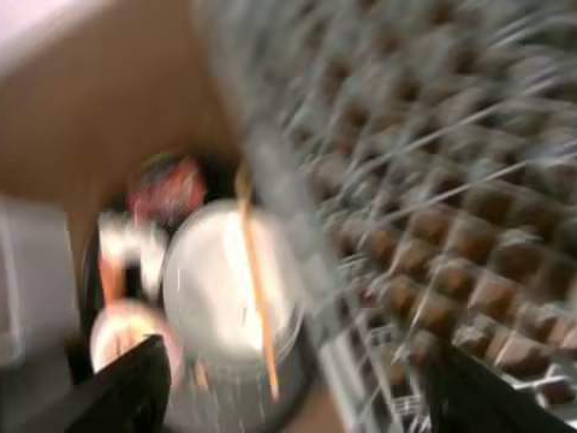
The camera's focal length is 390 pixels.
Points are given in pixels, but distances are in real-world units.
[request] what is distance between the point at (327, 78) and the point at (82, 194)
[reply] 41.2 centimetres
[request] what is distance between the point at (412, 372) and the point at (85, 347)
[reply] 45.1 centimetres
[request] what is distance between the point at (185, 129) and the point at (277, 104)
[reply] 14.7 centimetres
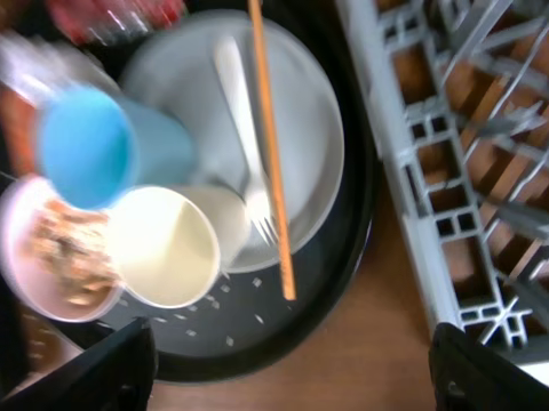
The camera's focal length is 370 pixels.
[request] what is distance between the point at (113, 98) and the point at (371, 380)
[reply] 27.6 centimetres
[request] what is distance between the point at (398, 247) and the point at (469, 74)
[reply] 12.7 centimetres
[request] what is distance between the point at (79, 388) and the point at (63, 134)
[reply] 22.2 centimetres
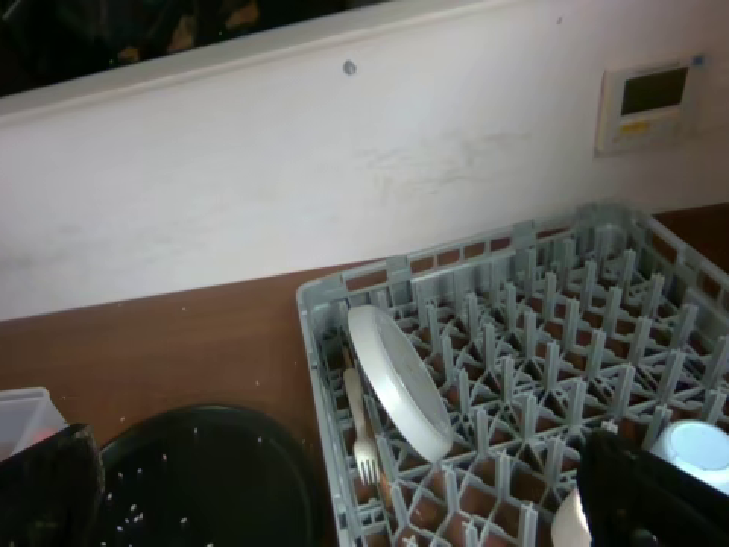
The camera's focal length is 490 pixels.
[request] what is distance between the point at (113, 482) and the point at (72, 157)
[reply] 48.6 centimetres
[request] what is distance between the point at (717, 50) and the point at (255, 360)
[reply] 77.6 centimetres
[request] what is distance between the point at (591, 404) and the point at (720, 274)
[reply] 21.0 centimetres
